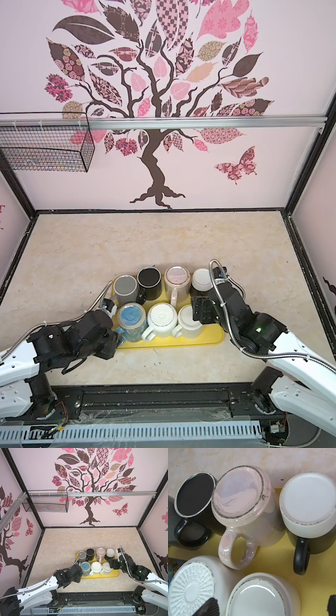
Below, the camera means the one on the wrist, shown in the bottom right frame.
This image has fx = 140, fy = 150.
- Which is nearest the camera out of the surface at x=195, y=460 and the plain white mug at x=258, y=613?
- Looks like the plain white mug at x=258, y=613.
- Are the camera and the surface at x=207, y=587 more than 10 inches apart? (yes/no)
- no
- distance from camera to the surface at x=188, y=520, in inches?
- Depth: 10 inches.
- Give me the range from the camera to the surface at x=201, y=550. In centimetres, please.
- That's 33 centimetres.
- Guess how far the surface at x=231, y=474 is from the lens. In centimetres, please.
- Around 19 centimetres.
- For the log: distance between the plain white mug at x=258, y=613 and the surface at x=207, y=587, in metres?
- Estimated: 0.07 metres.
